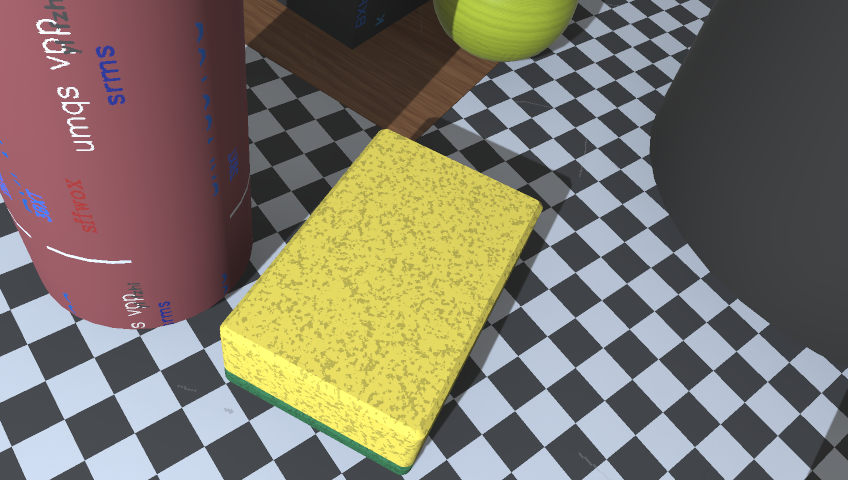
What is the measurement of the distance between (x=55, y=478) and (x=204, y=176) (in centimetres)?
9.7

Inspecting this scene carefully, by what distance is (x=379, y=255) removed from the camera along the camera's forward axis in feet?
0.740

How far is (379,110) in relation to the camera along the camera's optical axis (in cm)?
31.1

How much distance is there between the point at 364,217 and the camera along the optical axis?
0.768 ft

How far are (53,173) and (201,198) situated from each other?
37 mm

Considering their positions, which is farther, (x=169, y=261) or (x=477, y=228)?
(x=477, y=228)

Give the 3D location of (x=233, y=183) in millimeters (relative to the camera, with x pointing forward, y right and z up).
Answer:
(203, -55, 16)

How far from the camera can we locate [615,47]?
37.1 centimetres

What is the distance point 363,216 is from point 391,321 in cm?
4.1

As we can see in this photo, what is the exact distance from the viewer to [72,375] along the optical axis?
0.218 meters

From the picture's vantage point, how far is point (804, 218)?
24.3cm

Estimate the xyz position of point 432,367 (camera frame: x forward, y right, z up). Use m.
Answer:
(0.205, 0.002, -0.037)

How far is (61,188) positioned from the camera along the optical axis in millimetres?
170

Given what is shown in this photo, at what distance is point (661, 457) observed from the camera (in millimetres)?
234

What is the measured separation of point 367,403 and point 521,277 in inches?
3.80

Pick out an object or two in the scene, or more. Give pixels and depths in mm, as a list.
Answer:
- sponge (380, 298): 216 mm

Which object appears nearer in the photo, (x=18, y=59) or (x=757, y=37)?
(x=18, y=59)

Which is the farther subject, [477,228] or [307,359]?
[477,228]
